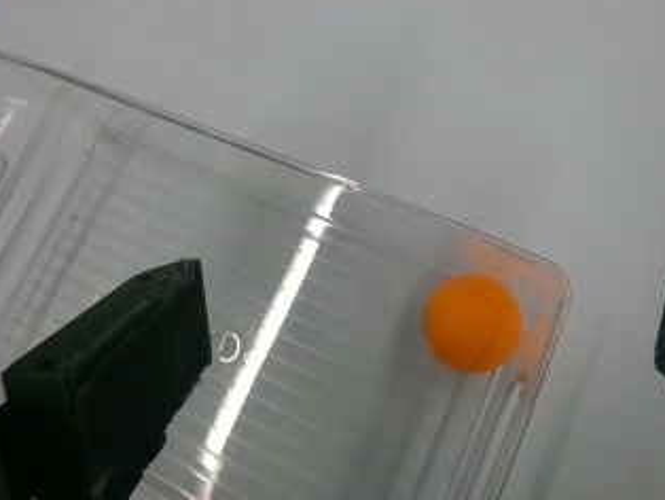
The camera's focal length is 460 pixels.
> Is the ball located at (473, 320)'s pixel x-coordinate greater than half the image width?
yes
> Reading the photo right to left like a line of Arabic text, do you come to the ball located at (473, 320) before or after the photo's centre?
before
